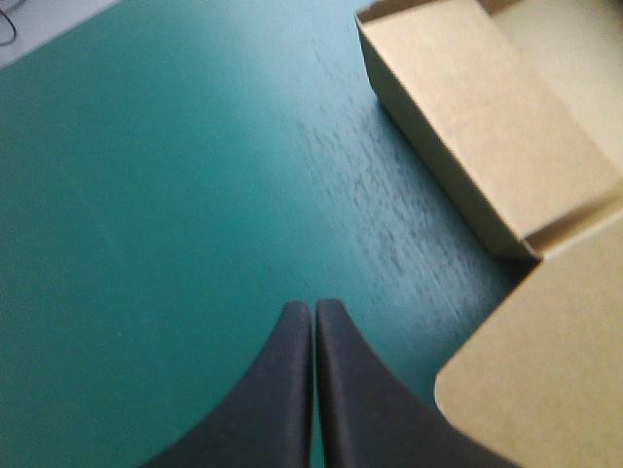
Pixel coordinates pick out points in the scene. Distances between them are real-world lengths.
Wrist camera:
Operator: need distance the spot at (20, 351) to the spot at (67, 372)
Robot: around 2.3 in
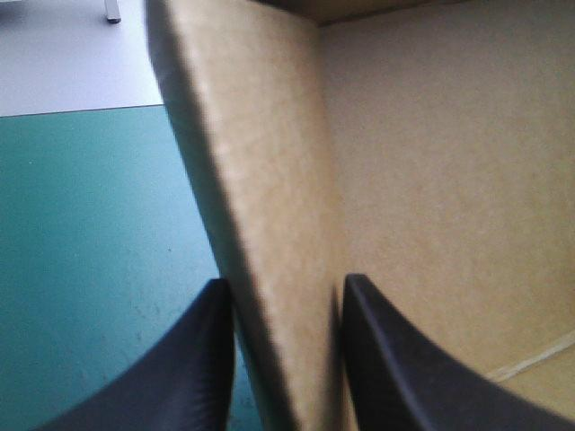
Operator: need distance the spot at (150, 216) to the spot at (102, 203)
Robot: around 1.9 in
